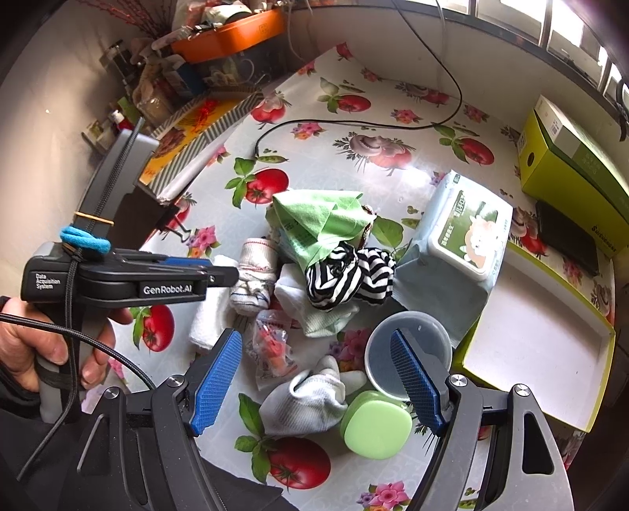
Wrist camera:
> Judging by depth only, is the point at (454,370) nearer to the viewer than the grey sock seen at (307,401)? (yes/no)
No.
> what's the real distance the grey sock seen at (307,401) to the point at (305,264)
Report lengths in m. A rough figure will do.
0.12 metres.
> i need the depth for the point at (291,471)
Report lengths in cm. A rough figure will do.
19 centimetres.
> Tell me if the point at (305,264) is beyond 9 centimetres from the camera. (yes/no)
Yes.
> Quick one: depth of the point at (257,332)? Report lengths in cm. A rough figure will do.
22 centimetres.
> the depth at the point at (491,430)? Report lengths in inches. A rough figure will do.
6 inches.
